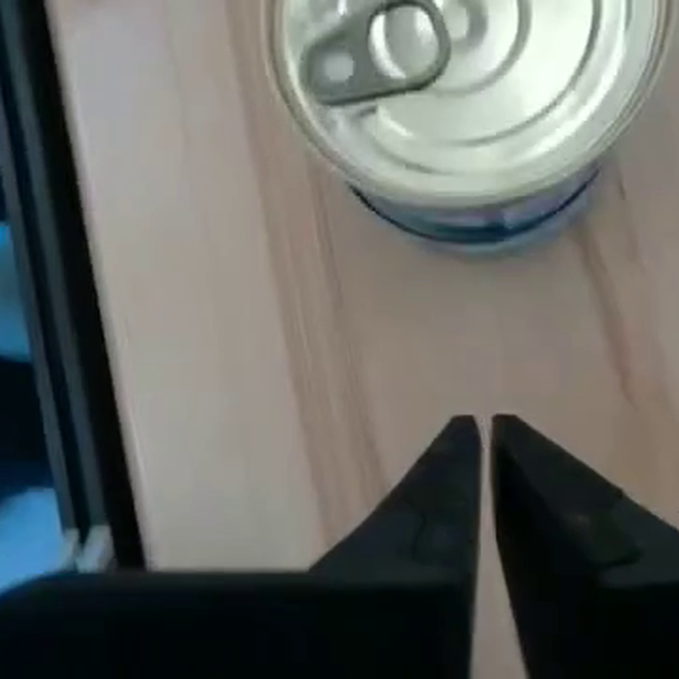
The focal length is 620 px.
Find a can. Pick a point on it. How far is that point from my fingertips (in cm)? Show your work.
Where the fingertips would meet: pixel (491, 443), depth ≈ 10.9 cm
Can: pixel (463, 100), depth ≈ 12.7 cm
Ahead = object depth − fingertip depth = 12.7 − 10.9 = 1.8 cm
Right of the fingertips ≈ -0.4 cm
Down from the fingertips ≈ -6.8 cm
Distance = √(ahead² + right² + down²) = √(1.8² + (-0.4)² + (-6.8)²) = 7.0 cm
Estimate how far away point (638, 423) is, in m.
0.19
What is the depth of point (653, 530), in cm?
6.3
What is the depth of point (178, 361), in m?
0.22
